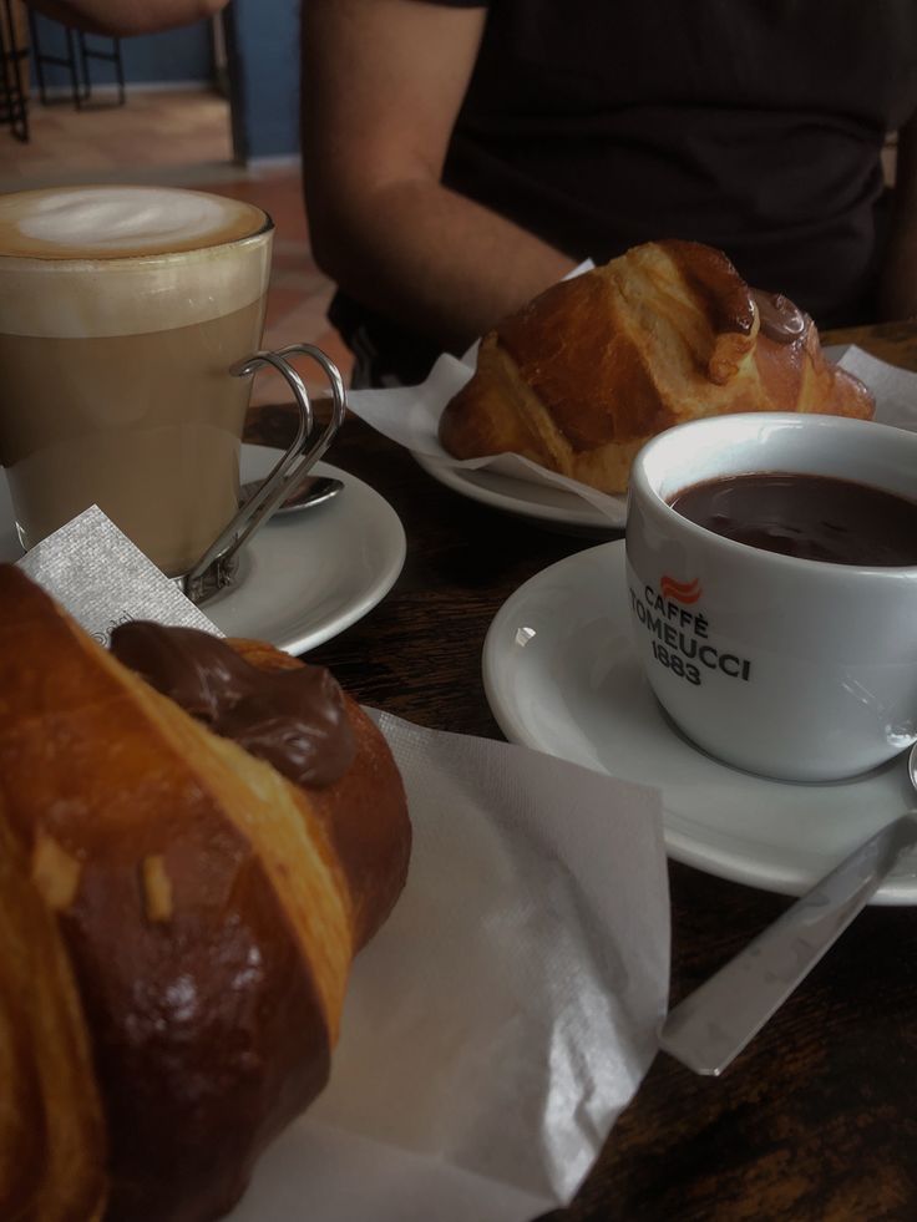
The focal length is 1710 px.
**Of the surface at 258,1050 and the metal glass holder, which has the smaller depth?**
the surface at 258,1050

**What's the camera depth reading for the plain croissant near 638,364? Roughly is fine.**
56 centimeters

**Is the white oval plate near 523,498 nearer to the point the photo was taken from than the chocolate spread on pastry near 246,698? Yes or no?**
no

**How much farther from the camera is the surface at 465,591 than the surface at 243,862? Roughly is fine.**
19 centimeters

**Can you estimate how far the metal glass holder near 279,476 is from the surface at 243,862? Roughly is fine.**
19 centimeters

